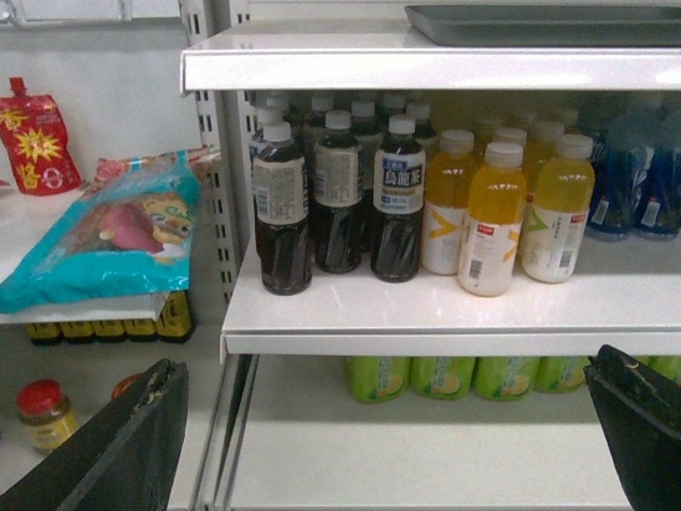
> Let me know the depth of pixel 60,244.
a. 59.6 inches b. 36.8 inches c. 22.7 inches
c.
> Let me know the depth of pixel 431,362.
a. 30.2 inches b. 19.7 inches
a.
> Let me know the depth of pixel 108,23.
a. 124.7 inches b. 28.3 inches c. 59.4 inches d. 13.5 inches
b.
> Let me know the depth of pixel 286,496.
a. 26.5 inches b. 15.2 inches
a.
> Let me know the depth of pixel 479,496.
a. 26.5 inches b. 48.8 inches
a.
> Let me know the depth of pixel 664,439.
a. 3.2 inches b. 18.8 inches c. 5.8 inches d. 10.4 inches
a.
